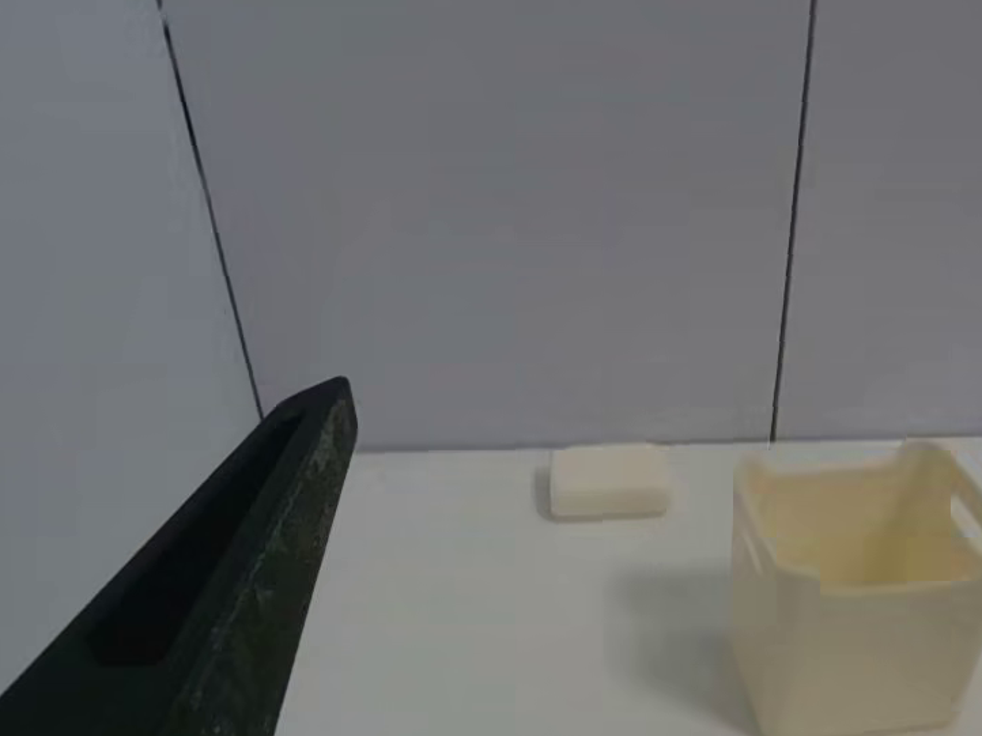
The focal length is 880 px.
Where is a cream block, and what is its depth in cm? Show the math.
Pixel: (610, 479)
Edge pixels: (543, 485), (670, 479)
Apparent span = sqrt((670 - 543)^2 + (485 - 479)^2) = 127 px
Real span ≈ 8.8 cm
Distance = focal length * real span / apparent span = 880 * 8.8 / 127 = 61.0 cm
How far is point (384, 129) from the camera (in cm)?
57.6
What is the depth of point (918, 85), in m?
0.56
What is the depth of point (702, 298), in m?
0.64
